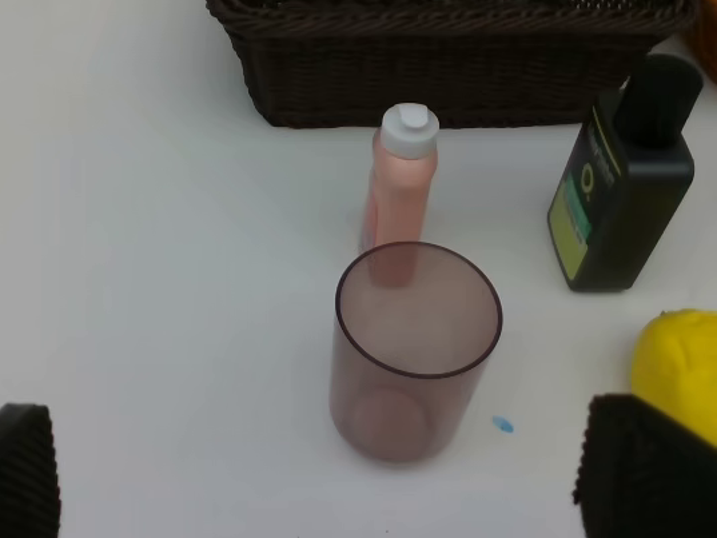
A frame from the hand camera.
- Sideways adjustment for the pink bottle at (x=402, y=190)?
- Roughly 2.0 in to the right for the pink bottle at (x=402, y=190).
- Is the cup right of the gripper or left of it?
- Easy: right.
- Sideways distance, fingertips to the dark green bottle at (x=620, y=190)?
- Maybe 6.2 in to the right.
- Project the fingertip-to-dark green bottle at (x=620, y=190) vector onto the approach axis: how long is it?
- Something like 10.8 in.
- how far forward along the approach axis is the pink bottle at (x=402, y=190) relative to the finger tips
- 10.9 in along the approach axis.
